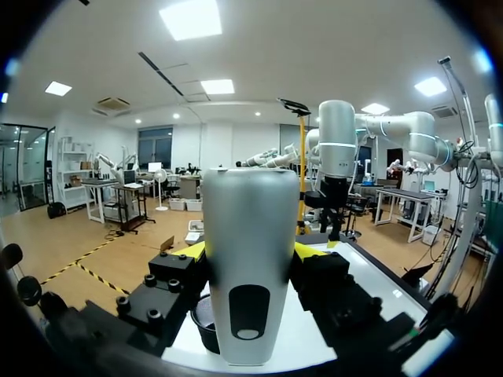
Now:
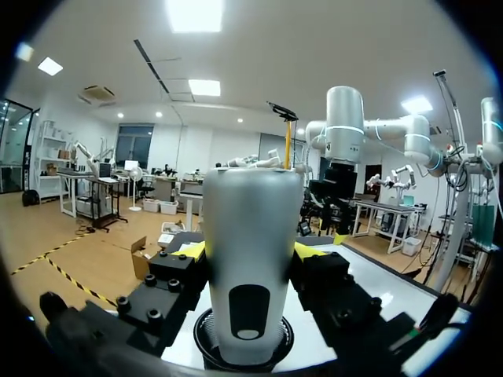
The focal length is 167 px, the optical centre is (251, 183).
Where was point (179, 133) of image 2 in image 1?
[199, 131]
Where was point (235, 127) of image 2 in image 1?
[254, 120]
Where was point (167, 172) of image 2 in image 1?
[191, 170]
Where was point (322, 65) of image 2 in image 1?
[330, 54]
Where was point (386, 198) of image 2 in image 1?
[408, 183]
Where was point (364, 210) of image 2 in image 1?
[387, 196]
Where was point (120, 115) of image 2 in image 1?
[138, 121]
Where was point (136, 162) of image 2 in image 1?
[159, 164]
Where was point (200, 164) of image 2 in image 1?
[222, 160]
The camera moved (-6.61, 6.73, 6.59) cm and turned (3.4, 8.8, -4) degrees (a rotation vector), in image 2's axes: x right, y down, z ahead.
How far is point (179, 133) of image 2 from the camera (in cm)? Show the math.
Match in image 1: (199, 131)
Lens distortion: too large to triangulate
Estimated depth ≈ 478.0 cm
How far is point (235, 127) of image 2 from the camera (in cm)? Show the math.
Match in image 1: (254, 120)
Lens distortion: small
Without the rotation = (254, 120) rotated by (-3.4, -8.8, 4) degrees = (232, 130)
Shift in x = 232 - 235 = -3 px, too small to triangulate
Estimated depth ≈ 499.1 cm
